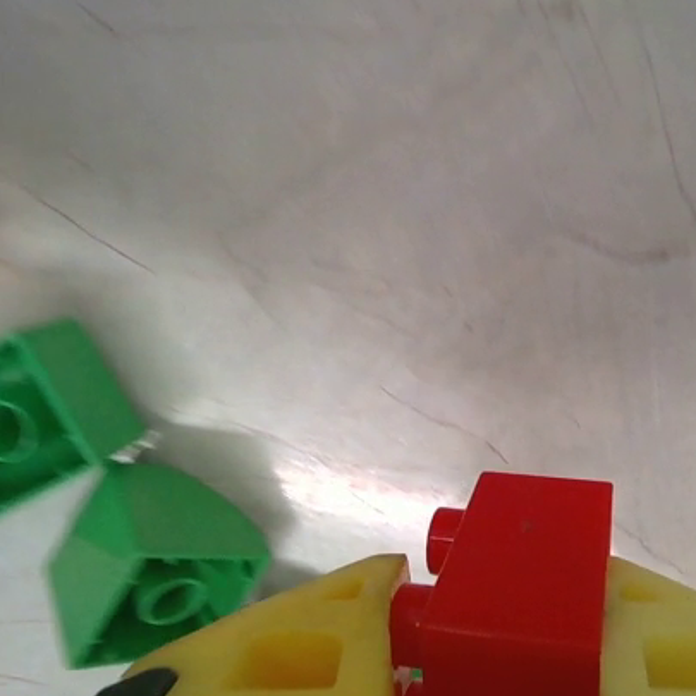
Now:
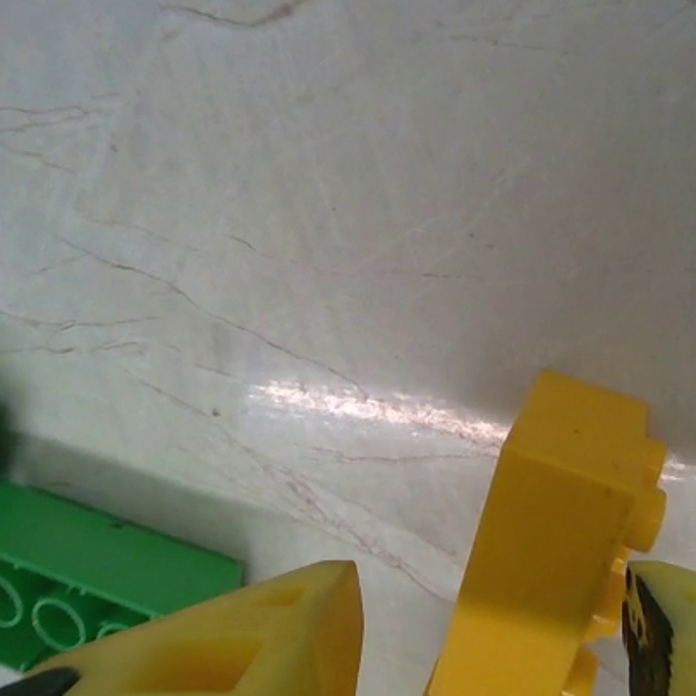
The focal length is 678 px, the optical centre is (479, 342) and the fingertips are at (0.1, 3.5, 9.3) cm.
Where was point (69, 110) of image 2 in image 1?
[434, 289]
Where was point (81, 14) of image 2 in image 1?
[472, 216]
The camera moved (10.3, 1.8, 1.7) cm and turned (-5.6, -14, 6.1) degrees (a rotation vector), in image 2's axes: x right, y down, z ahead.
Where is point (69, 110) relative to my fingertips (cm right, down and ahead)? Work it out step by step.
In image 1: (434, 289)
Lens distortion: small
Corrected for the turn = (434, 289) rotated by (5.6, 14, -6.1) degrees = (592, 217)
Disparity in x = 592 - 69 = 523 px
Pixels from centre = 592 - 479 = 113 px
Depth = (focal length * move right - pixels from centre * move ahead) / disparity = (678 * 10.3 - 113 * 1.7) / 523 = (6983.4 - 192.1) / 523 = 6791.3 / 523 = 13.0 cm
Right of the camera = (x - centre x) * depth / focal length = (69 - 479) * 13.0 / 678 = -7.9 cm
Down from the camera = (y - centre y) * depth / focal length = (110 - 342) * 13.0 / 678 = -4.4 cm
From the fingertips = (right, down, depth) - fingertips = (-7.9, -4.4, 13.0) - (0.1, 3.5, 9.3) = (-8.0, -7.9, 3.7) cm
Between the fingers? no
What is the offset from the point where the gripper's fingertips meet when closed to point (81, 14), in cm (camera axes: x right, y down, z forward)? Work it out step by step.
In image 1: (472, 216)
Lens distortion: small
Corrected for the turn = (472, 216) rotated by (5.6, 14, -6.1) degrees = (624, 134)
Disparity in x = 624 - 81 = 543 px
Pixels from centre = 624 - 479 = 145 px
Depth = (focal length * move right - pixels from centre * move ahead) / disparity = (678 * 10.3 - 145 * 1.7) / 543 = (6983.4 - 246.5) / 543 = 6736.9 / 543 = 12.4 cm
Right of the camera ≈ -7.4 cm
Down from the camera ≈ -6.1 cm
From the fingertips = (right, down, depth) - fingertips = (-7.4, -6.1, 12.4) - (0.1, 3.5, 9.3) = (-7.5, -9.6, 3.1) cm
Between the fingers? no
